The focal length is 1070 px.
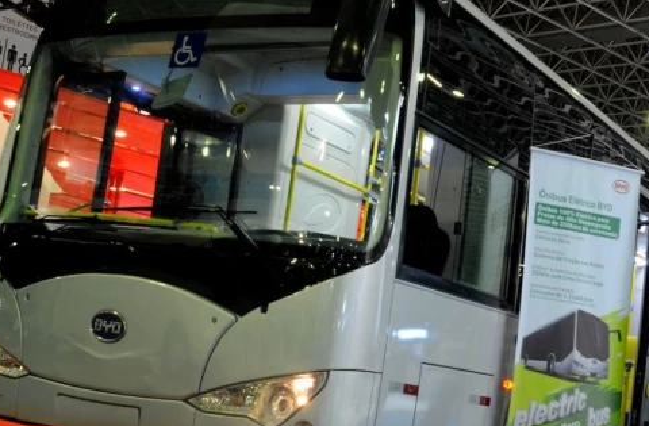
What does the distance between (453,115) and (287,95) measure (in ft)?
2.99

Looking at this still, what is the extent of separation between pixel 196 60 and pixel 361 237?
123 centimetres

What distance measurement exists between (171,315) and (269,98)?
1100mm

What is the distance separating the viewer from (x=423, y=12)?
5037 millimetres

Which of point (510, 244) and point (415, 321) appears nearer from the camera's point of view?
point (415, 321)

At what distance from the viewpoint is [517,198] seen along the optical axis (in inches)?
240

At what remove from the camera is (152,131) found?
5.25 m

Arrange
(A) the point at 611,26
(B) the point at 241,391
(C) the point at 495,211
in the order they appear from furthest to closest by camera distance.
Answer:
(A) the point at 611,26 > (C) the point at 495,211 > (B) the point at 241,391

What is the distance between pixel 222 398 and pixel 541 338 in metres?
2.05

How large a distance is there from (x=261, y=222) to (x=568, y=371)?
2.27 meters

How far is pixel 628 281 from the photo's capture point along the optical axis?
6.24 m

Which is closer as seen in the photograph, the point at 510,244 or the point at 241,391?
the point at 241,391

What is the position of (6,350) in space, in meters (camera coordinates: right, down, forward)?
(-1.56, 0.67, 5.18)

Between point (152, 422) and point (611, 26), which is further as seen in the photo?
point (611, 26)

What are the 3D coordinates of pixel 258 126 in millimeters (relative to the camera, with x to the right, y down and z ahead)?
(-303, -400, 4926)

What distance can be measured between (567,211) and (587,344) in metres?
0.78

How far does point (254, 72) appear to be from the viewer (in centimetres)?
500

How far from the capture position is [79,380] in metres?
4.92

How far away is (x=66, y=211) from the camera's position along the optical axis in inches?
206

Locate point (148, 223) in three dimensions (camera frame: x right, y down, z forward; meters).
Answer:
(-0.82, 0.05, 4.93)

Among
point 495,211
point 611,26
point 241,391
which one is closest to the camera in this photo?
point 241,391

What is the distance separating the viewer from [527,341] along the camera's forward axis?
582cm

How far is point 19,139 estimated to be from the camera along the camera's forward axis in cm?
552
